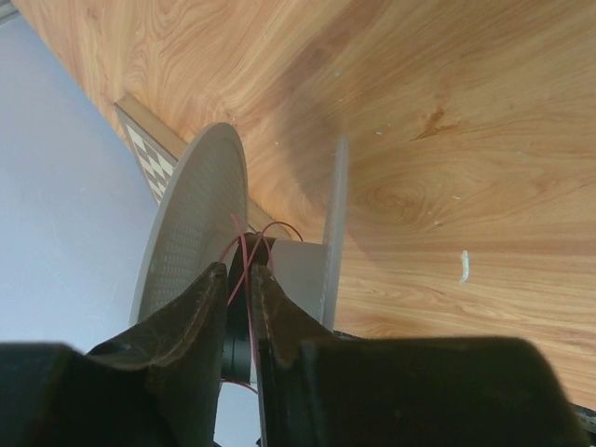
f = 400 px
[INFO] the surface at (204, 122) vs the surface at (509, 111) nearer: The surface at (509, 111).
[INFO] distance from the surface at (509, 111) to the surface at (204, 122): 29 centimeters.
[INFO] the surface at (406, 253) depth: 29 centimeters.
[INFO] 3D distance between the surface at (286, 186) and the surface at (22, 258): 55 centimeters.
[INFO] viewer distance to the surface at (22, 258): 63 centimeters.
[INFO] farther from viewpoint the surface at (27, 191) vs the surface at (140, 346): The surface at (27, 191).
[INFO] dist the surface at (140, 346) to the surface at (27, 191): 73 centimeters.
